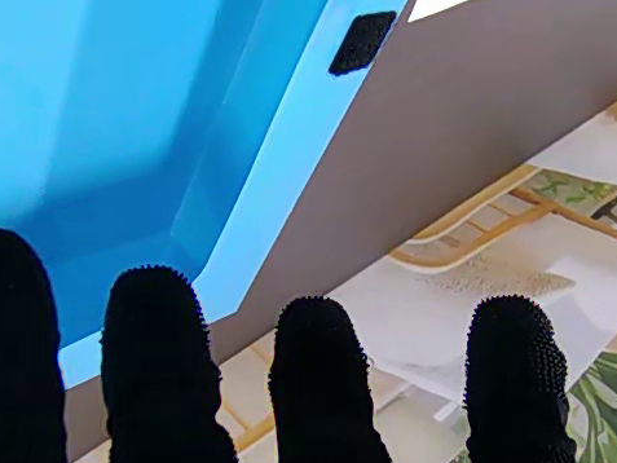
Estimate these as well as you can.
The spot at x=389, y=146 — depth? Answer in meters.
roughly 0.495 m
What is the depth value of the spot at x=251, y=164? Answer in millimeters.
roughly 254 mm
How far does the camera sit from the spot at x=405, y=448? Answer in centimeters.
roughly 52.8 cm
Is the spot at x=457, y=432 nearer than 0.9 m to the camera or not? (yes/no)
yes
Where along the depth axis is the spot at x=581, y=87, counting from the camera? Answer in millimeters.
roughly 739 mm
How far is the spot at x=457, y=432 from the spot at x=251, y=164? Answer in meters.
roughly 0.365 m
